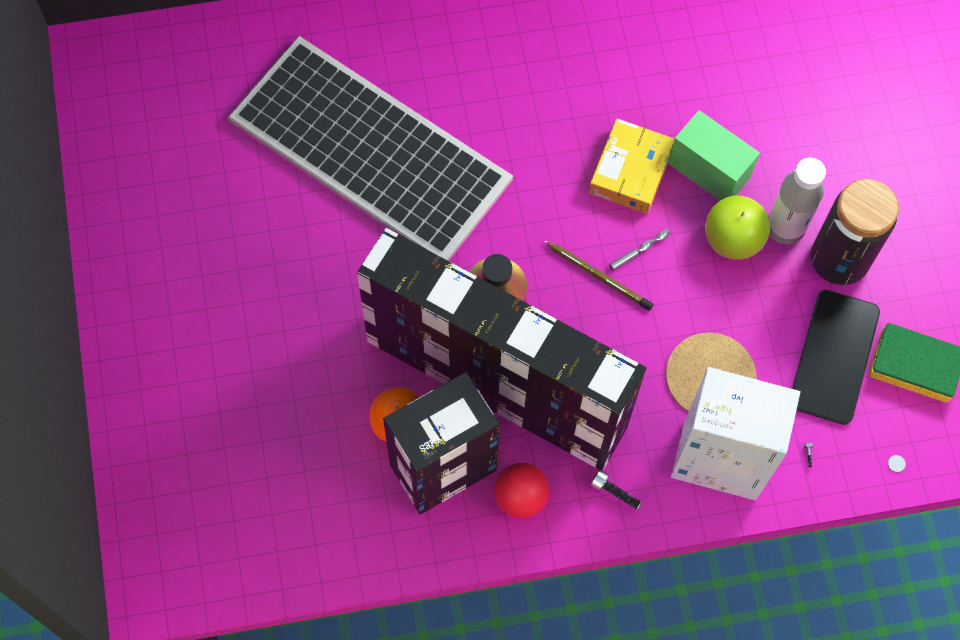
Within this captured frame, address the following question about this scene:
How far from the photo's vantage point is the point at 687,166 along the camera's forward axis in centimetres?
184.3

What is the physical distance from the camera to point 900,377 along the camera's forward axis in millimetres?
1757

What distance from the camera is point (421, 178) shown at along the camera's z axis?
6.047 ft

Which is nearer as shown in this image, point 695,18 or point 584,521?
point 584,521

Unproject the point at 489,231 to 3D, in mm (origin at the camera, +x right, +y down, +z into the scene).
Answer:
(10, -98, 1838)

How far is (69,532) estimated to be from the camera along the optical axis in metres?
1.558

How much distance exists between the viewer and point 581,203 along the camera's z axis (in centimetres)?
185.1

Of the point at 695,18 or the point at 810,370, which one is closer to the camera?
the point at 810,370

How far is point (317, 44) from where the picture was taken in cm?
191.8

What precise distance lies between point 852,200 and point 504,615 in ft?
3.790

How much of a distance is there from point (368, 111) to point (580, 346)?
0.446 metres

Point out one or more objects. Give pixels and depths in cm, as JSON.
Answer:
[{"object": "keyboard", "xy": [370, 149], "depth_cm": 185.3}, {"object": "block", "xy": [713, 157], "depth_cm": 180.2}]

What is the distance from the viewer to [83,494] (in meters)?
1.662

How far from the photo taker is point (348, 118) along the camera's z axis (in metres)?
1.866

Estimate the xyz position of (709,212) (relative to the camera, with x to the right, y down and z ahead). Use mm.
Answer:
(249, -116, 1807)

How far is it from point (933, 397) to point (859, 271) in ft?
0.507

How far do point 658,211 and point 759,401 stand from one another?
33.6cm
